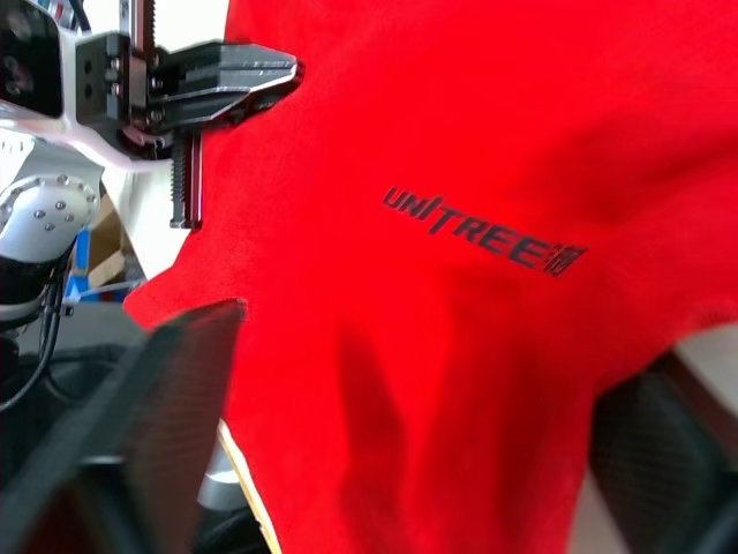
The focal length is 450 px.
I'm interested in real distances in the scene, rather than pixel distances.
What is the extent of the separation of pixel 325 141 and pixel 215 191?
0.076m

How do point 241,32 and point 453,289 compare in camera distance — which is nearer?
point 453,289

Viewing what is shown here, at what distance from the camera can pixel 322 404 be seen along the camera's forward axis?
0.143 meters

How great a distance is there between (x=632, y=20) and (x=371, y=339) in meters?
0.097

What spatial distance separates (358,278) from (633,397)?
87 millimetres

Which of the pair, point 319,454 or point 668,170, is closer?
point 668,170

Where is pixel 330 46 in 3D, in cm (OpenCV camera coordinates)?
(-1.3, -7.9, 15.8)

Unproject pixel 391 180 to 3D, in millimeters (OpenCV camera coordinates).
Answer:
(7, -27, 134)

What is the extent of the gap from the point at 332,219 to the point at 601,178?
0.085 metres

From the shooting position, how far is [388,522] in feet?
0.369

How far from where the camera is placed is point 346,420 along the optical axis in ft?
0.440

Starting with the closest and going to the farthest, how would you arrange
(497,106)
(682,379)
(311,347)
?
(682,379) < (497,106) < (311,347)

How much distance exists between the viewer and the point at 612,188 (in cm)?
9.1

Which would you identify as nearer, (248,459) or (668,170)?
(668,170)

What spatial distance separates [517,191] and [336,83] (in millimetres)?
79

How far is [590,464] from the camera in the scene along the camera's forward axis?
0.248 feet

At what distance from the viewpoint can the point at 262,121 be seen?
181 mm

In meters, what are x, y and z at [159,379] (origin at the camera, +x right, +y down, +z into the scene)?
(-0.030, 0.015, 0.065)

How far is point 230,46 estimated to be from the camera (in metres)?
0.187

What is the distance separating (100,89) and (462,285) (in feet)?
0.565

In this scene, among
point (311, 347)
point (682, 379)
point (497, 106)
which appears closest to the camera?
point (682, 379)

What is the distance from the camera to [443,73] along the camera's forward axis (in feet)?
0.398

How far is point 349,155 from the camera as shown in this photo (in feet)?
0.485
